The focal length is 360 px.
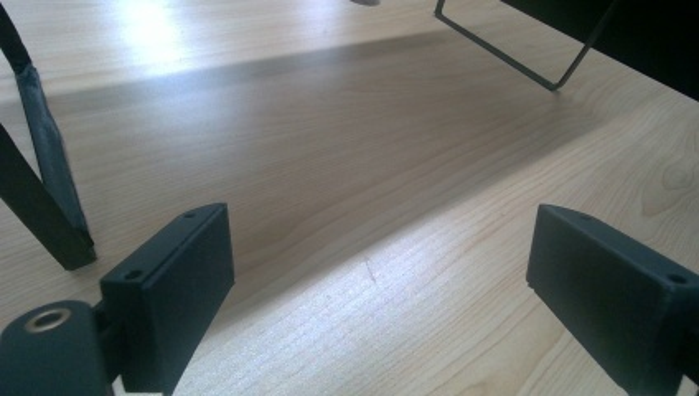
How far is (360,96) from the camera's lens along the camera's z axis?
1.017 ft

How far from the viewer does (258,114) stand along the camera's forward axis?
26.9 cm

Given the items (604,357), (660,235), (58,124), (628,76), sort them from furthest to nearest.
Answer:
(628,76) > (660,235) > (58,124) > (604,357)

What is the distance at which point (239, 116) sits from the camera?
264mm

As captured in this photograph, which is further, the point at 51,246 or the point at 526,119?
the point at 526,119

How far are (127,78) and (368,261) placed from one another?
235 mm

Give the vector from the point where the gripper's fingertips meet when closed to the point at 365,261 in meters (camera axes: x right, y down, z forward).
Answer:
(-0.001, 0.028, 0.086)

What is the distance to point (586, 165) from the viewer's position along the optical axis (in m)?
0.30

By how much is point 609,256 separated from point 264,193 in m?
0.18

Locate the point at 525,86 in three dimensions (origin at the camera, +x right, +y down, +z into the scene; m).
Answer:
(0.186, -0.118, 0.377)

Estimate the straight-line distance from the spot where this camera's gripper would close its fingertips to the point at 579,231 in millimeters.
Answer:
54

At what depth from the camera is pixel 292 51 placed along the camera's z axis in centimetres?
34.5

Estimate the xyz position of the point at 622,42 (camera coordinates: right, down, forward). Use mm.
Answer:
(374, -214, 487)

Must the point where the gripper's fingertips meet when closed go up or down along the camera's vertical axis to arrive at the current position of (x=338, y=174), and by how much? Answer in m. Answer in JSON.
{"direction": "up", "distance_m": 0.024}

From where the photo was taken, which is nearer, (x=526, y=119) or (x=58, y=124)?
(x=58, y=124)

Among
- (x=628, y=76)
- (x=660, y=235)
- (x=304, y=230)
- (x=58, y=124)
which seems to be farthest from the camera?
(x=628, y=76)

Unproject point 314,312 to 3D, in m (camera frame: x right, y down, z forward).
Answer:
(-0.017, 0.056, 0.175)

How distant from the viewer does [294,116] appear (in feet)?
0.90

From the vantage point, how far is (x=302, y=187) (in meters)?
0.23

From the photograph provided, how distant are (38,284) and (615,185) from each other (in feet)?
1.26

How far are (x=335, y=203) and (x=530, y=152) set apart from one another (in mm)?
182

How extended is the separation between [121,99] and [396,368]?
0.26m

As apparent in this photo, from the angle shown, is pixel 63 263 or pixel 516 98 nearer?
pixel 63 263

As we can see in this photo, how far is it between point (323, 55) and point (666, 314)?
13.41 inches

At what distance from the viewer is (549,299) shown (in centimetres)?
8.7

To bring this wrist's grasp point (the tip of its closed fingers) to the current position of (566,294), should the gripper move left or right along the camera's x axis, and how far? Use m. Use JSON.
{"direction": "right", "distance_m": 0.040}

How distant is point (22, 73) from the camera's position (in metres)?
0.25
